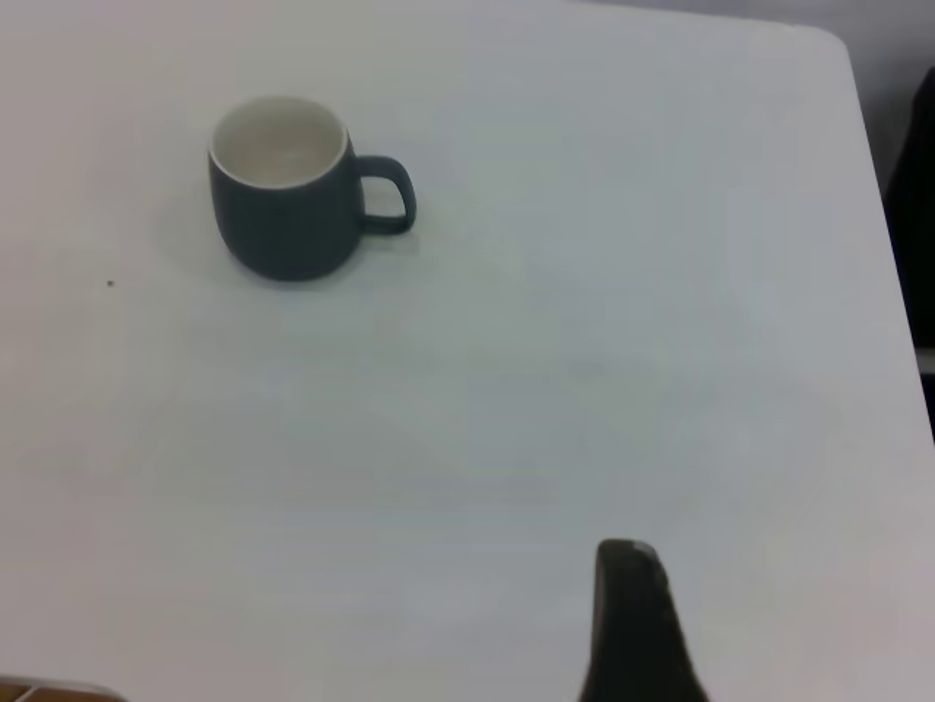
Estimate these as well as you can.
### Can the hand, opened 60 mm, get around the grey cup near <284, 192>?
no

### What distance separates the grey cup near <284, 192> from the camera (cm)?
approx. 51.2 cm

